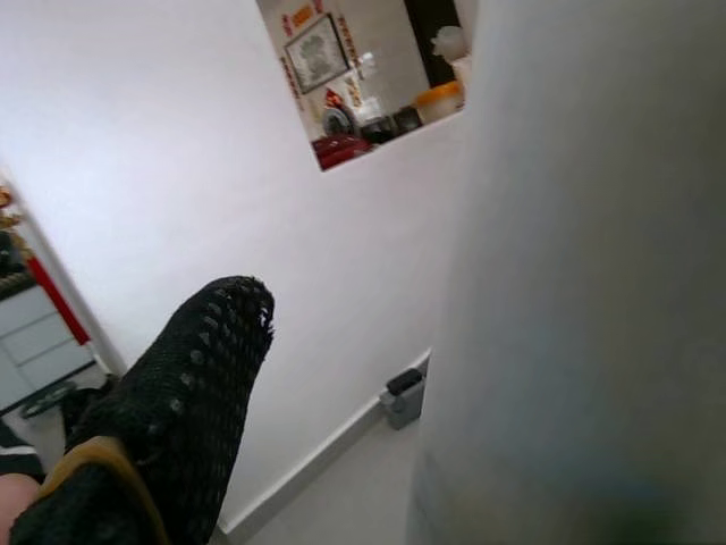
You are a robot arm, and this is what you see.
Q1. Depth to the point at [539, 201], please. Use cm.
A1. Roughly 10.3 cm

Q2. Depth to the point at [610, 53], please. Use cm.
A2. Roughly 9.4 cm

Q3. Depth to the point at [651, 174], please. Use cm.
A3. Roughly 9.2 cm

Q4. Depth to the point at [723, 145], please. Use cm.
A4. Roughly 8.7 cm

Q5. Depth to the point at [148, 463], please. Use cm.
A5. Roughly 6.2 cm

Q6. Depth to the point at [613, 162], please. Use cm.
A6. Roughly 9.4 cm

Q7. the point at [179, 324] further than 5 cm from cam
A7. Yes

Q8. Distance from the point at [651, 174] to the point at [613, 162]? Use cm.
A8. Roughly 0.7 cm

